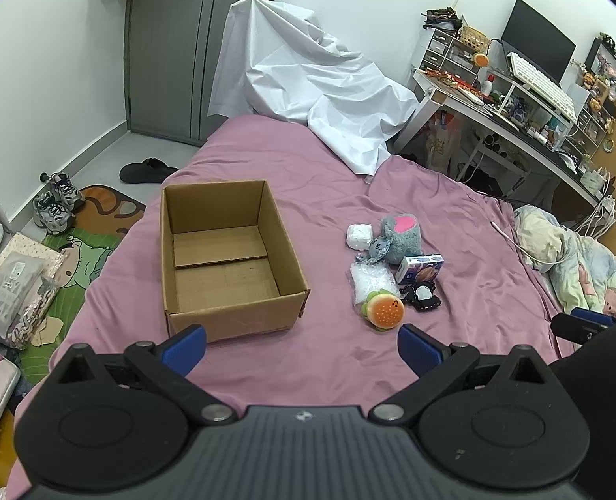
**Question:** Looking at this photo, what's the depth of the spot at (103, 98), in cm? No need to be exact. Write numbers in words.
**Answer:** One hundred nine centimetres

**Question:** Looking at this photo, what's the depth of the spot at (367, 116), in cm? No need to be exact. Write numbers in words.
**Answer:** Eighty-three centimetres

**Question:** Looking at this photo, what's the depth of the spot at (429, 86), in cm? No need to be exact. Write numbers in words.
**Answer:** Sixty-eight centimetres

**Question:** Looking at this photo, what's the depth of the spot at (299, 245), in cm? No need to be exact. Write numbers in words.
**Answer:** Forty-eight centimetres

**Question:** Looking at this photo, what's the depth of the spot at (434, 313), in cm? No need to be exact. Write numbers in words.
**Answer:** Forty-three centimetres

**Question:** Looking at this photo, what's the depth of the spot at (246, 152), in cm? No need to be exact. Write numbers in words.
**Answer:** Sixty-two centimetres

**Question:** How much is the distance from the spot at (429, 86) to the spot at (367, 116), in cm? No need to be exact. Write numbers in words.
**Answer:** Twenty-two centimetres

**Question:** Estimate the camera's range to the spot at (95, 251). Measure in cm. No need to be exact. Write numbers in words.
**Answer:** Eighty-six centimetres

